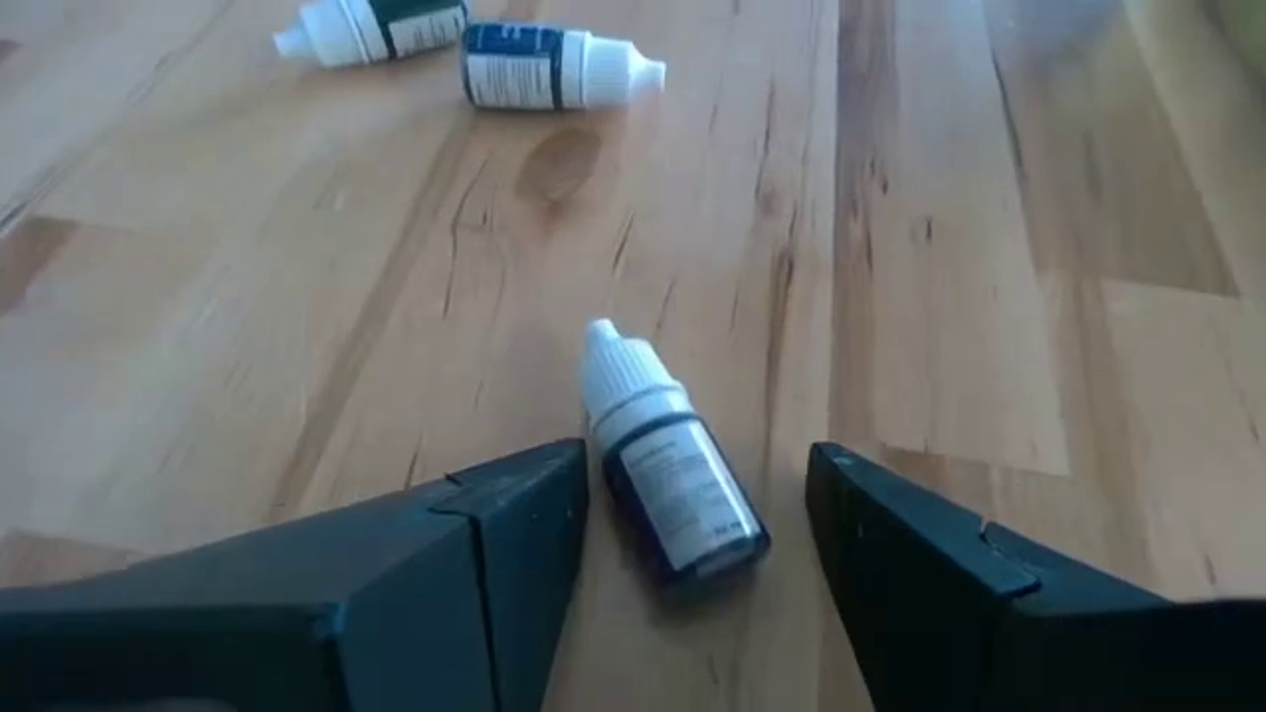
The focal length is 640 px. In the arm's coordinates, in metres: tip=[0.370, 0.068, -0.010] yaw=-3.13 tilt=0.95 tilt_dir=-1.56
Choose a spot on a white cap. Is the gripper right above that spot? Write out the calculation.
White cap: pixel (630, 376)
Where the gripper would land: (707, 466)
Offset right in the image: about -0.013 m
Offset up in the image: about 0.010 m
Image right, in the arm's axes = (cos(yaw), sin(yaw)) = (cos(-3.13), sin(-3.13)) = (-1.000, -0.012)
Image up, in the arm's axes = (-sin(yaw), cos(yaw)) = (0.012, -1.000)
Move = offset right * image right + offset up * image up = -0.013 * (-1.000, -0.012) + 0.010 * (0.012, -1.000) = (0.013, -0.010) m
Target = tip + move = (0.370, 0.068) + (0.013, -0.010) = (0.383, 0.058) m
Length of the move = sqrt(0.013^2 + (-0.010)^2) = 0.016 m
Lined up (within 0.02 m)? 0.016 < 0.02, so yes
